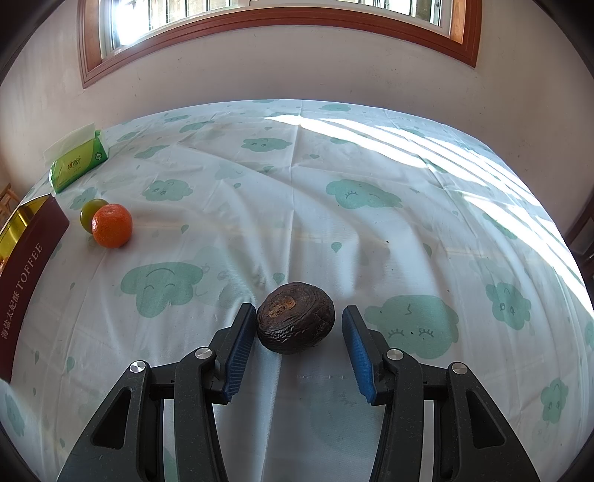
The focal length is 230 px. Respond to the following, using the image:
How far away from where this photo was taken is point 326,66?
51.7 centimetres

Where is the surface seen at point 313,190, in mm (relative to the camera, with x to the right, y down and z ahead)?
(14, -54, 200)

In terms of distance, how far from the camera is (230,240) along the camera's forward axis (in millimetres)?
162

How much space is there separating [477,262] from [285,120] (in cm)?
34.1

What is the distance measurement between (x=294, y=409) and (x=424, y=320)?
93mm

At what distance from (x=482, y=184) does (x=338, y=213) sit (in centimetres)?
25.8

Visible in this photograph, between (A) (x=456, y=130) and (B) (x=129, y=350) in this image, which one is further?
(A) (x=456, y=130)

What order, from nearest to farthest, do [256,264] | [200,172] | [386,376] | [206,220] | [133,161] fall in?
[386,376]
[256,264]
[206,220]
[200,172]
[133,161]

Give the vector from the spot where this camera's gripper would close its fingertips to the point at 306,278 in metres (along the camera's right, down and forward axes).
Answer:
(0.004, -0.020, 0.013)

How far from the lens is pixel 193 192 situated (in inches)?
7.92

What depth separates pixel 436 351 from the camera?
0.361 feet

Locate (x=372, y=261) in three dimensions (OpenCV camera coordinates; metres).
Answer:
(0.051, 0.007, 0.151)

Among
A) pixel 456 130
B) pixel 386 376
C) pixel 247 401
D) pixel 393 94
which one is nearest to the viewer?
pixel 386 376

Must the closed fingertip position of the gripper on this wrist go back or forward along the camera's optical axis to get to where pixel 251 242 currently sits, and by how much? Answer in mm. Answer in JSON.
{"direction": "forward", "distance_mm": 31}

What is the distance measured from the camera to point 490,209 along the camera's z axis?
20.6 cm

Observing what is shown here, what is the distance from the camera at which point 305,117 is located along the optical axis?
34.8 cm

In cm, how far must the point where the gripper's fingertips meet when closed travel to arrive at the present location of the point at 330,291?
2.3

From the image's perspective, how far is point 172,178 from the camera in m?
0.22

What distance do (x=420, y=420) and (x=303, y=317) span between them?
0.07 meters

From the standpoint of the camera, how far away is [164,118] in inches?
15.89

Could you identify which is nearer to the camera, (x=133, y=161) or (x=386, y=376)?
(x=386, y=376)

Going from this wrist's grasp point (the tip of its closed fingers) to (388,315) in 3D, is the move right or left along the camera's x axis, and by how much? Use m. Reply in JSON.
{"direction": "right", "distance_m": 0.053}

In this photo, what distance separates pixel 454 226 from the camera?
180 mm

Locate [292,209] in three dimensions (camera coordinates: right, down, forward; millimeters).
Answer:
(-4, -33, 182)

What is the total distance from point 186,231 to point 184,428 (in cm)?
15.4

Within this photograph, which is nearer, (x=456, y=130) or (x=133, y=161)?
(x=133, y=161)

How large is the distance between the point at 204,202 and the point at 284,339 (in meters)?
0.15
